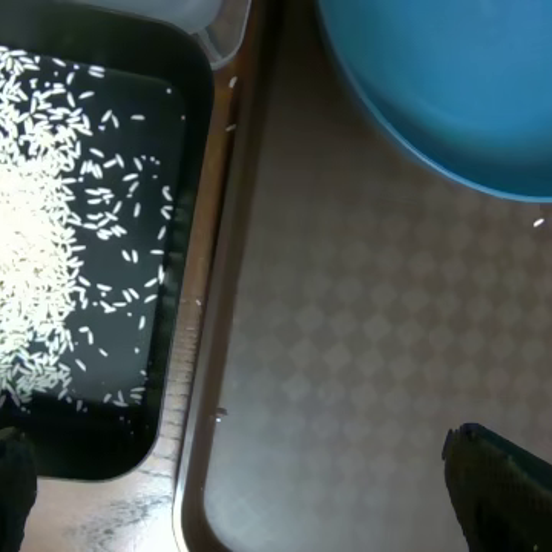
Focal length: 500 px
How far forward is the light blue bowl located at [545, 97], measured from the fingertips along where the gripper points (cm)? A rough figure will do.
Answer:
The light blue bowl located at [545, 97]: 20 centimeters.
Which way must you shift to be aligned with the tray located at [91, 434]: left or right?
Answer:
My answer: left.
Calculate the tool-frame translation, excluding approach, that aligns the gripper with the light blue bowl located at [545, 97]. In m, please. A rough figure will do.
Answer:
The gripper should go 0.16 meters to the right and 0.04 meters up.
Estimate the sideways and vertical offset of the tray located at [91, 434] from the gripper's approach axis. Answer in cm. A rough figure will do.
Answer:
To center the tray located at [91, 434] on the tool axis, the gripper moves 7 centimeters to the left and 10 centimeters down.
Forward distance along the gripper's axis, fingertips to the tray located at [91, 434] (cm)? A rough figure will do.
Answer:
11 centimeters forward.
